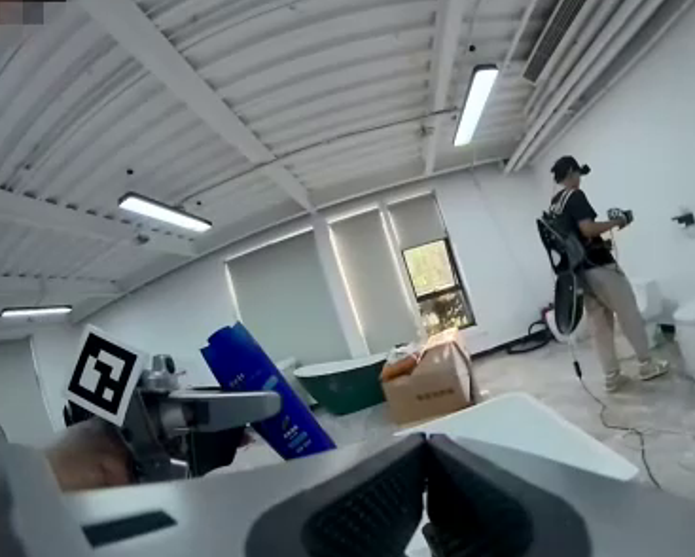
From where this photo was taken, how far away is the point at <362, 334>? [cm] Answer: 412.8 centimeters from the camera.
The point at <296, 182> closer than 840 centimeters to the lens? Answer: Yes.
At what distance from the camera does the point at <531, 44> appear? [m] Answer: It's about 1.752 meters away.
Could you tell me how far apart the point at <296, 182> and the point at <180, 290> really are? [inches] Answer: Estimated: 105.4 inches.
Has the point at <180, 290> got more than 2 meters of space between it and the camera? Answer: Yes.
